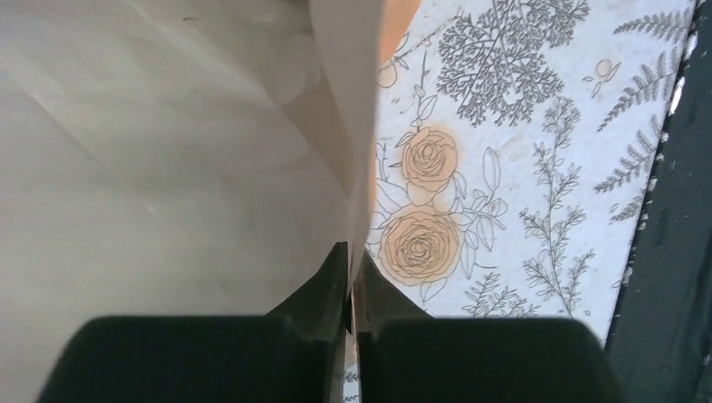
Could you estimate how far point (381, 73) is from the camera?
0.492 ft

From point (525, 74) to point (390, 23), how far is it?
0.064 m

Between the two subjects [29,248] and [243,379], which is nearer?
[243,379]

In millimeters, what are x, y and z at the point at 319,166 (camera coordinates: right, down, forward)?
(-16, -16, 154)

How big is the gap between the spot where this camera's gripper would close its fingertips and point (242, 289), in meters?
0.055

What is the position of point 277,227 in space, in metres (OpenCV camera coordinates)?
(-0.035, 0.010, 0.158)

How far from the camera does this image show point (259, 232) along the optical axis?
0.157 meters

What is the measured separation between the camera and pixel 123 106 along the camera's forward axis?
0.455 feet

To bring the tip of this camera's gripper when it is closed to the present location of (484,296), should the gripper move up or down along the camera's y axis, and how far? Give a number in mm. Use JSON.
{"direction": "down", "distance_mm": 27}

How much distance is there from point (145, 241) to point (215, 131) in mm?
56

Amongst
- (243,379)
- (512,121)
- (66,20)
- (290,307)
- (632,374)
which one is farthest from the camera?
(632,374)

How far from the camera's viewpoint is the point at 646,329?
0.652 ft

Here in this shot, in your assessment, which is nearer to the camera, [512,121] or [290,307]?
[290,307]

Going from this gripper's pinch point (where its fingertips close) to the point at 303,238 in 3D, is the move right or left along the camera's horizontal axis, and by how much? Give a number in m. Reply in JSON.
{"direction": "left", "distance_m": 0.022}

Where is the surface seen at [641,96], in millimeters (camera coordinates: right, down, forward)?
(133, -51, 168)

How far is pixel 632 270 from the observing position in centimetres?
18.9

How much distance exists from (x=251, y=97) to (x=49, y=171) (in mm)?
85

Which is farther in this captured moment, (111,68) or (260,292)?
(260,292)

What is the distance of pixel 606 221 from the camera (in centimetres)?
18.0

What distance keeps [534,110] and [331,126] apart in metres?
0.092

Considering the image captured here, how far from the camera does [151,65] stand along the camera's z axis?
13.7cm

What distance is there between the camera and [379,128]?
15.5 cm

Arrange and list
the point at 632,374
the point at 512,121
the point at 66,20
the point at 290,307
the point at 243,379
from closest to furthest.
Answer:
the point at 243,379 < the point at 290,307 < the point at 66,20 < the point at 512,121 < the point at 632,374

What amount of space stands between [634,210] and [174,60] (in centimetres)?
22.3

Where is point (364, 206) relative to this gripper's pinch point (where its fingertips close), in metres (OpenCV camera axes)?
(0.005, -0.018, 0.012)

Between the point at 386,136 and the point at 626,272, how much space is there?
149 mm

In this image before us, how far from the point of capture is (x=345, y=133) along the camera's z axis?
0.499 feet
